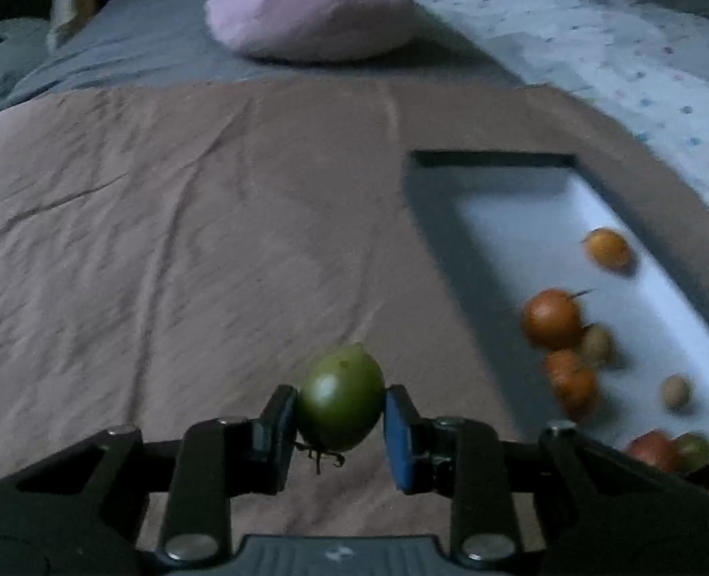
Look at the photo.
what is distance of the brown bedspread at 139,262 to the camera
32.4 centimeters.
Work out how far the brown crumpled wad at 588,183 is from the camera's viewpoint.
I can't see the brown crumpled wad here.
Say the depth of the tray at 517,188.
43.0 centimeters.
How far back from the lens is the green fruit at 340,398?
14.3 centimeters.
